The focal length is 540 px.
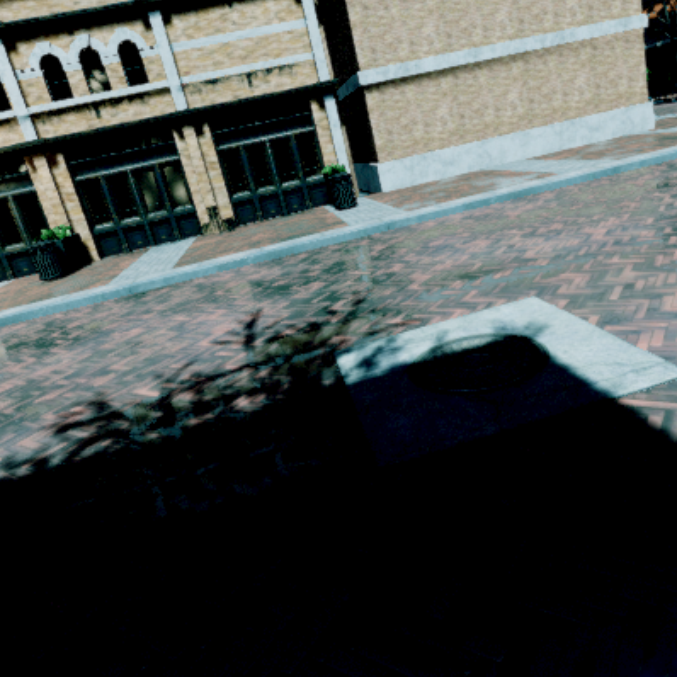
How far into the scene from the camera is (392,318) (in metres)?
5.64

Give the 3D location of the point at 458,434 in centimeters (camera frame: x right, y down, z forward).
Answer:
(74, 58, 335)

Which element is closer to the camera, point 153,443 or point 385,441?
point 385,441

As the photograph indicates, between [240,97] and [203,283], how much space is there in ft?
25.2

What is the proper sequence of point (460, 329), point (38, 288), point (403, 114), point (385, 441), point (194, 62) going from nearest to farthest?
point (385, 441) < point (460, 329) < point (38, 288) < point (194, 62) < point (403, 114)

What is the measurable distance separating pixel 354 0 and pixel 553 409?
14.9 m

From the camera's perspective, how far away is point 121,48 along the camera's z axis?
46.9 feet

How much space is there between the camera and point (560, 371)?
12.3 ft

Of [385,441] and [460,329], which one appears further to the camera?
[460,329]

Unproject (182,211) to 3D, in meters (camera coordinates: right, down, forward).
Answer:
(-4.44, -3.69, 15.77)

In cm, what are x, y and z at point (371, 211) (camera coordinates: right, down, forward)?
(81, -301, 1261)

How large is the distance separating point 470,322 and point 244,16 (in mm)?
13147

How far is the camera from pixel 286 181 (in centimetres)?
1601

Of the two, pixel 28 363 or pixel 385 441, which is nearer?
pixel 385 441

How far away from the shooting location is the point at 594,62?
623 inches

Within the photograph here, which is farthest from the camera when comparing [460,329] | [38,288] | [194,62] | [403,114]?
[403,114]

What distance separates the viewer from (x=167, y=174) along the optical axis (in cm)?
1554

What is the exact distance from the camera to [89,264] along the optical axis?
15.3 meters

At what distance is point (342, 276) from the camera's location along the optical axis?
25.8 ft

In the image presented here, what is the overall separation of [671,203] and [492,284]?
12.4 feet

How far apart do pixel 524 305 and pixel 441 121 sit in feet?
41.1

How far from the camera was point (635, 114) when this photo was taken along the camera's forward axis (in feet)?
53.9

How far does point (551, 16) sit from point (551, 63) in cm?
135
